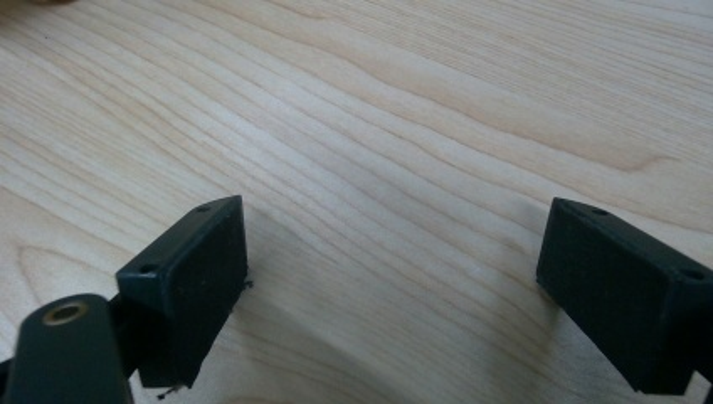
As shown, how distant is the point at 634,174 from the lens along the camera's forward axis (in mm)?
117

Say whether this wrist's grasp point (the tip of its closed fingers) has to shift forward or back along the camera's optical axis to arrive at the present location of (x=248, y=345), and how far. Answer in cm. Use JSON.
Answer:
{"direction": "back", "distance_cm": 1.8}

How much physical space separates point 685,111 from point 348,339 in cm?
14.0

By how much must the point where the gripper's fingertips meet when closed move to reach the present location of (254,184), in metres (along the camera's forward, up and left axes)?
(0.004, 0.012, 0.041)

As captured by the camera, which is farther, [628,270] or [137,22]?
[137,22]

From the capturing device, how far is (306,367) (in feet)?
0.30

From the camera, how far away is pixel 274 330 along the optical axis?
3.78 inches

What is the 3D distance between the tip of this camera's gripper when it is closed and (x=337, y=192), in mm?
17

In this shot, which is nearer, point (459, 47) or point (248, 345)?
point (248, 345)

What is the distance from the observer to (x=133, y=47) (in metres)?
0.14

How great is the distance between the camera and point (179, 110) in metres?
0.13

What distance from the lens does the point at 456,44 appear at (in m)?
0.14

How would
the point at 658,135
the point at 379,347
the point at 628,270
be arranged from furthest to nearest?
1. the point at 658,135
2. the point at 379,347
3. the point at 628,270

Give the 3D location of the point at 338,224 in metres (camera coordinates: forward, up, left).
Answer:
(0.109, -0.007, 0.005)

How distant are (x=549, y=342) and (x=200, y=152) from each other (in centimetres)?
11.8

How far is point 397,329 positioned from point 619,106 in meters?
0.11

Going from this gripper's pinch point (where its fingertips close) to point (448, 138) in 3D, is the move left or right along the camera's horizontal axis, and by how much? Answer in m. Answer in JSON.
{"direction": "right", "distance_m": 0.022}

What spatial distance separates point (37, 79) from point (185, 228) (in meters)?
0.12

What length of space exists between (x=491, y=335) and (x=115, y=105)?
14.6 cm

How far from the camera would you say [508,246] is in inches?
4.17

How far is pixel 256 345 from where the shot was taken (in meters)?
0.09

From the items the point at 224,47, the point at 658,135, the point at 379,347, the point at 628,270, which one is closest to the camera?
the point at 628,270

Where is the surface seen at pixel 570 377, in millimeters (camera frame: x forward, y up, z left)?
(91, -44, -54)

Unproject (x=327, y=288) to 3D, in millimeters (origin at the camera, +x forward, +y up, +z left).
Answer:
(101, -24, 8)

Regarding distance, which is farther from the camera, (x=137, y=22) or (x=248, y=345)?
(x=137, y=22)

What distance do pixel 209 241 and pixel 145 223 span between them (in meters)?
0.05

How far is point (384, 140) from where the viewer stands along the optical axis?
123 mm
